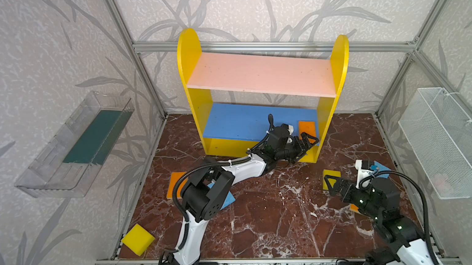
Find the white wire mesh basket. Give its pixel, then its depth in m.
(453, 163), 0.784 m
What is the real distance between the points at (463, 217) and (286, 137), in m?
0.662
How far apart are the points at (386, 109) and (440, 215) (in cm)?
57.0
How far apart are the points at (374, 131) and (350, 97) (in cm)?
21.9
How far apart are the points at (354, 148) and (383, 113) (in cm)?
32.5
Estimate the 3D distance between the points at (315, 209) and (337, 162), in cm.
26.1
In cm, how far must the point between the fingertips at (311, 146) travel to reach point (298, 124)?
13.3
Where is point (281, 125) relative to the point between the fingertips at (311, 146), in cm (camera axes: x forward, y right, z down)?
0.7, -12.1, -8.5
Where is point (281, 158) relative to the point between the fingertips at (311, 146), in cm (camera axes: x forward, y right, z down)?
-10.1, -13.0, 3.5
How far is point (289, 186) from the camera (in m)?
0.967
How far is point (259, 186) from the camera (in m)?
0.964
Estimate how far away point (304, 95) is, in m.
0.738
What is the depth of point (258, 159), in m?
0.701
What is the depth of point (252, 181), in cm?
97.9
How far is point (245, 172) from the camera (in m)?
0.629
